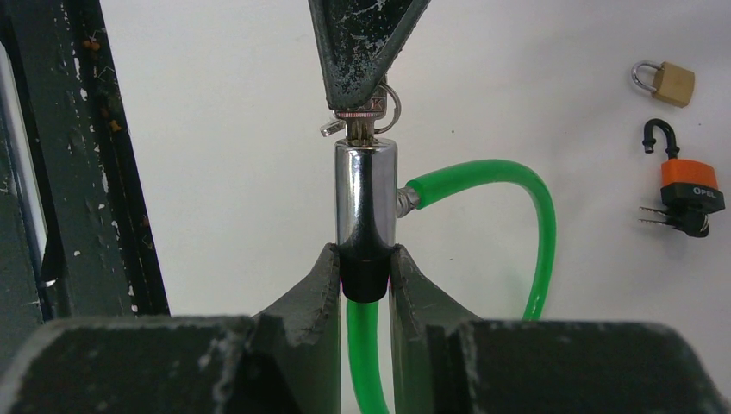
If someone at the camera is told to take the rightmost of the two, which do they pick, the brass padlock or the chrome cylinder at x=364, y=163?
the brass padlock
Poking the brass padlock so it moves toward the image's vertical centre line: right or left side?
right
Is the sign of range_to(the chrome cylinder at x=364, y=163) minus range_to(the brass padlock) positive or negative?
negative
